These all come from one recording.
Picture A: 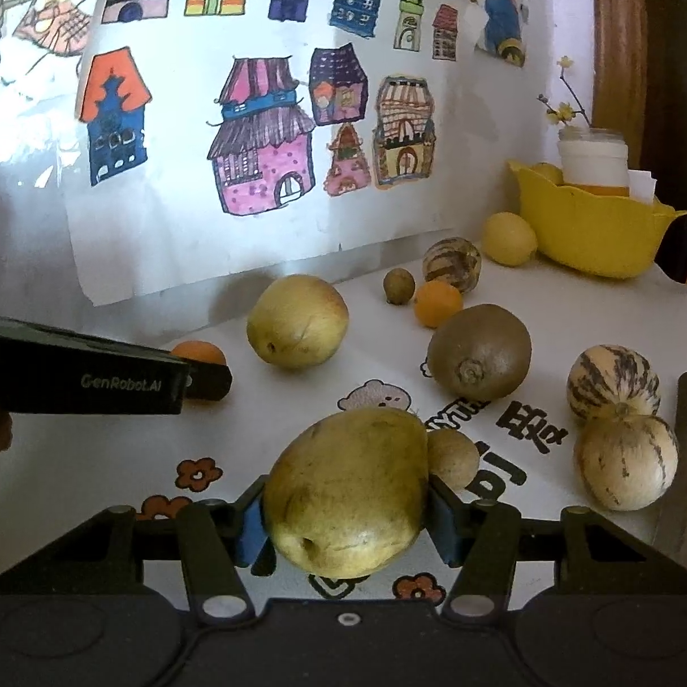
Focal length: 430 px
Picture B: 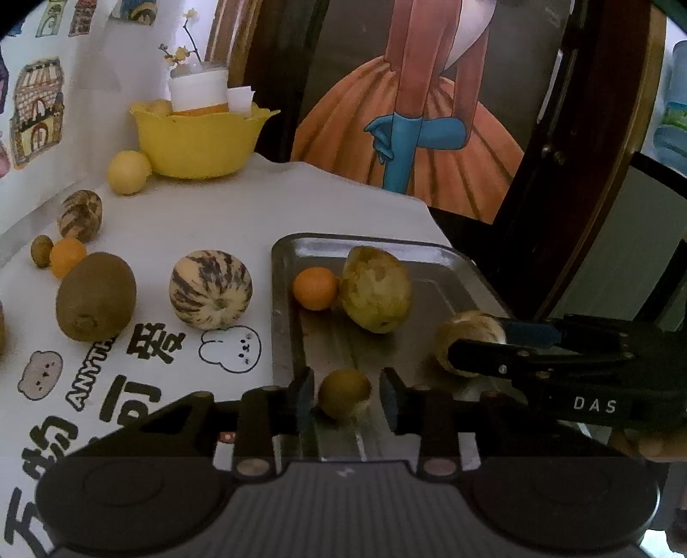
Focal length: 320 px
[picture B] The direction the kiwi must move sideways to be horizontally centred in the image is right.
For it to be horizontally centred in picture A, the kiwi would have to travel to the left.
